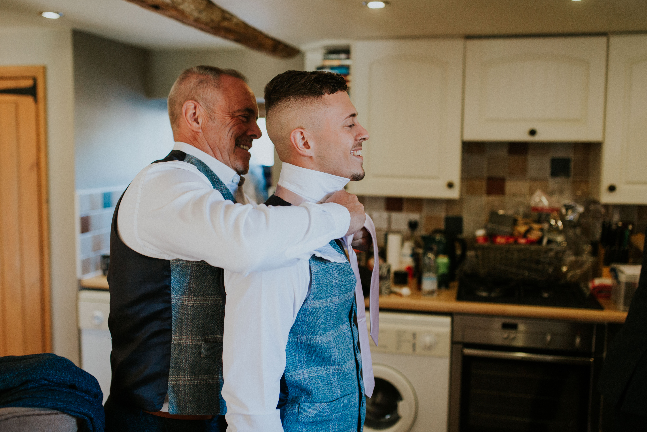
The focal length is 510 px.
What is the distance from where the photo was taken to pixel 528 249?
2.47 metres

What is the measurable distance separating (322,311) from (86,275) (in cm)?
218

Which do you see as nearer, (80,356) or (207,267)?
(207,267)

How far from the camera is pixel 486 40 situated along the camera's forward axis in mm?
2523

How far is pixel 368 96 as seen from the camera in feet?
8.66

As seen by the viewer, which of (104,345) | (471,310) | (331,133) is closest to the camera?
(331,133)

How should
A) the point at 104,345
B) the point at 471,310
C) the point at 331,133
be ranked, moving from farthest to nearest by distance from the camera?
the point at 104,345, the point at 471,310, the point at 331,133

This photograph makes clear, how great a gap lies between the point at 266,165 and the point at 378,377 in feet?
4.77

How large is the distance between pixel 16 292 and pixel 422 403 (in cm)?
226

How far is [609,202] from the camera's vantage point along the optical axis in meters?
2.48

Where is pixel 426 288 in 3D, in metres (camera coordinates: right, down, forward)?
(0.51, 0.35, 2.49)

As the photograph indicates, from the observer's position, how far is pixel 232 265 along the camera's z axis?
0.88 meters

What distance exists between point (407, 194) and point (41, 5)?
1909mm

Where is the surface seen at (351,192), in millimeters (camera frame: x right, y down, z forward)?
(153, -128, 2750)

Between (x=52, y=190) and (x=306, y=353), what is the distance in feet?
7.42

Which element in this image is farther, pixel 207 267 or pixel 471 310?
pixel 471 310

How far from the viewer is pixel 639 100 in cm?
241

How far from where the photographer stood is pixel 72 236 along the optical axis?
108 inches

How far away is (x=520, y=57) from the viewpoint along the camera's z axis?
250 centimetres

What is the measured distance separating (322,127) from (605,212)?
2.30 meters

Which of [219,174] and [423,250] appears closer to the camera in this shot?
[219,174]

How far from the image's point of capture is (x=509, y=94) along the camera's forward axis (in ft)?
8.28

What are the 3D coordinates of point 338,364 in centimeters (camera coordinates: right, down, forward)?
(3, 31, 107)
